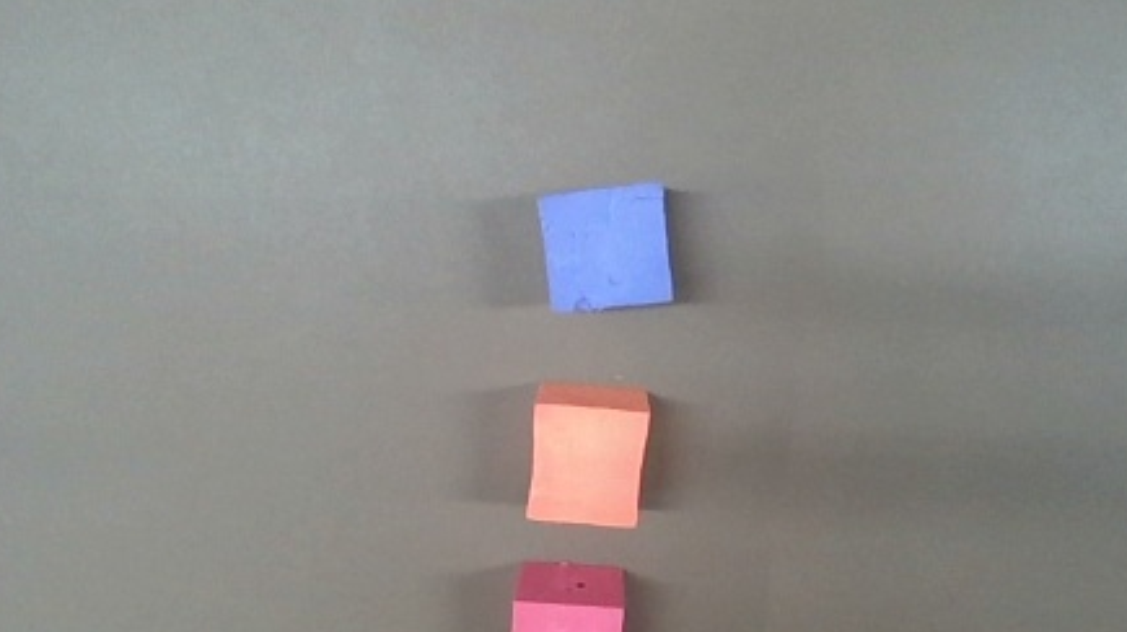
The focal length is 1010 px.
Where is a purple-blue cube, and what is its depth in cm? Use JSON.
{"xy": [604, 237], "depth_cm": 50.0}
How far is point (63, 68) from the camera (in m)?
0.541
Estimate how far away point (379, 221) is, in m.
0.557
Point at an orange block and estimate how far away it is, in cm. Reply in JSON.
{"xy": [589, 426], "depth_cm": 52.0}
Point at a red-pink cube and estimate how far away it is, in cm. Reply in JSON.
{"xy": [571, 607], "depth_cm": 54.1}
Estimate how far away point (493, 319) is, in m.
0.568
